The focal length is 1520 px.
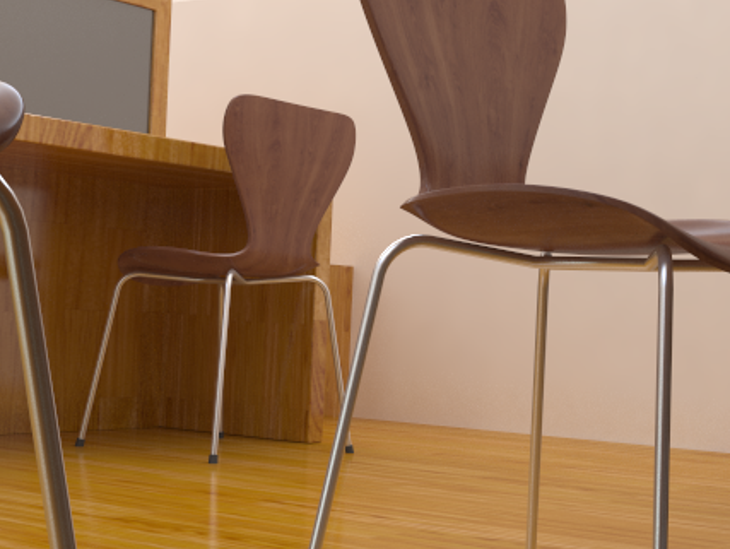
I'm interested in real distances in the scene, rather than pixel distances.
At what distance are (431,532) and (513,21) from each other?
28.5 inches

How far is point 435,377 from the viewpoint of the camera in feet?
13.2

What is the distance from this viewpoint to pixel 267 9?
174 inches

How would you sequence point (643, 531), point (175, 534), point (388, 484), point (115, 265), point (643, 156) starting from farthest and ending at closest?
1. point (643, 156)
2. point (115, 265)
3. point (388, 484)
4. point (643, 531)
5. point (175, 534)

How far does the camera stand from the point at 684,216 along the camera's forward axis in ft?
11.8

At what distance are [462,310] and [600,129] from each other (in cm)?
60

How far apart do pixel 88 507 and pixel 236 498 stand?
25 centimetres

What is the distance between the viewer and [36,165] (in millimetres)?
3094

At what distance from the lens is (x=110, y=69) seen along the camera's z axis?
3.47 meters

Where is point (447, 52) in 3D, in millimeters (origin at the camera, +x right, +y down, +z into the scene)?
(82, -222, 1517)

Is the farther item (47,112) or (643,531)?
(47,112)

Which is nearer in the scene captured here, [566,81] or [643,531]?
[643,531]

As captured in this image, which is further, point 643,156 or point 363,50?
point 363,50

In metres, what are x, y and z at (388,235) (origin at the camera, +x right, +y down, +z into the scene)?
(0.07, -0.11, 4.12)

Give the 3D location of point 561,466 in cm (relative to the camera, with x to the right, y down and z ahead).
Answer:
(39, 38, 301)

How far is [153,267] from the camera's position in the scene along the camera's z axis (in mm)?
3033

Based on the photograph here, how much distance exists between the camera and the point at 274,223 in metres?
2.94

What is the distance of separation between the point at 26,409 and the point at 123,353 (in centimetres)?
30

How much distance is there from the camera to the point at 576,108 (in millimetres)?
3789

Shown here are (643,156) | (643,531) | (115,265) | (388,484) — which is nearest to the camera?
(643,531)

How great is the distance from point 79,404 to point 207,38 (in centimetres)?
158

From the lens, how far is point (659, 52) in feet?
12.0

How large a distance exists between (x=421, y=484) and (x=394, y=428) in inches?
49.5
